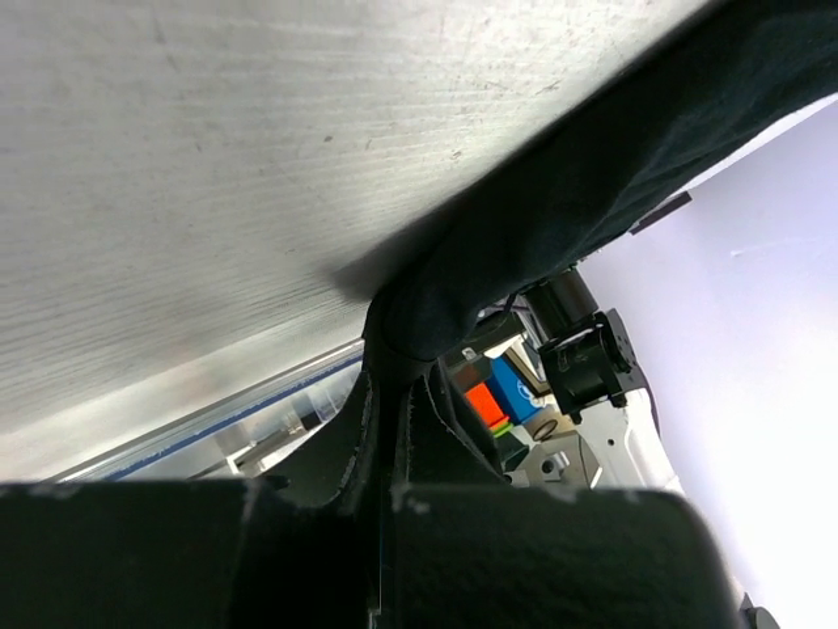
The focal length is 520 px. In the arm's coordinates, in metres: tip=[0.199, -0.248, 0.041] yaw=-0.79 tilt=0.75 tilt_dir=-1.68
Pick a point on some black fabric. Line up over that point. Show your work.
Black fabric: pixel (752, 59)
Going straight down, the gripper lands at: (346, 286)
Error right in the image ≈ 0.093 m
Error up in the image ≈ 0.056 m
Image right, in the arm's axes = (cos(yaw), sin(yaw)) = (cos(-0.79), sin(-0.79)) = (0.704, -0.710)
Image up, in the arm's axes = (-sin(yaw), cos(yaw)) = (0.710, 0.704)
Move = error right × image right + error up × image up = 0.093 × (0.704, -0.710) + 0.056 × (0.710, 0.704) = (0.105, -0.027) m
Target = tip + move = (0.199, -0.248) + (0.105, -0.027) = (0.304, -0.275) m
Distance to move = √(0.105² + (-0.027)²) = 0.108 m
Lined up already (within 0.02 m)? 0.108 ≥ 0.02, so no
